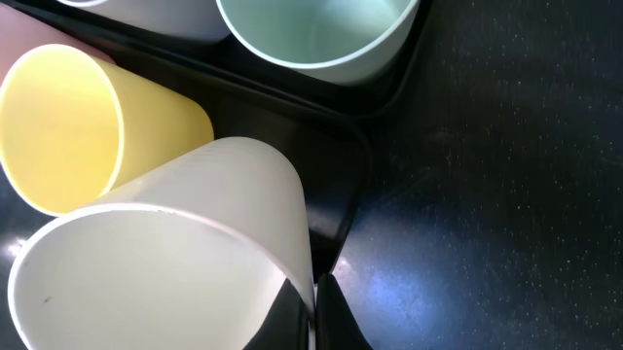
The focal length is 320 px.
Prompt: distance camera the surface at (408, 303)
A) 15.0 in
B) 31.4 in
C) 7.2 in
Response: C

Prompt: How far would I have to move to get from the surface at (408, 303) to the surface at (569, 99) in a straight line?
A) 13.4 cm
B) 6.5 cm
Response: A

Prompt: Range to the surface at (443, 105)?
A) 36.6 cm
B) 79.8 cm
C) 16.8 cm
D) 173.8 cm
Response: C

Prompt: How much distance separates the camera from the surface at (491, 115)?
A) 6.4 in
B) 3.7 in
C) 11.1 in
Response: A

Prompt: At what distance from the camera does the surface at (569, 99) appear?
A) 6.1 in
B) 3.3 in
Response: A

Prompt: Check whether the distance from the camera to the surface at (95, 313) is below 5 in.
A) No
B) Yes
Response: B

